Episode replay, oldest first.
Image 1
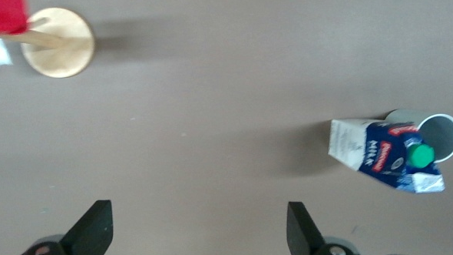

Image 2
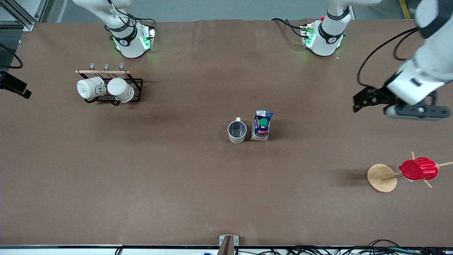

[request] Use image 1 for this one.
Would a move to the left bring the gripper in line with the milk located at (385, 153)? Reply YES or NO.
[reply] NO
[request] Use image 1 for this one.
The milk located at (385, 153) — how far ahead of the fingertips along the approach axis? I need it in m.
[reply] 0.259 m
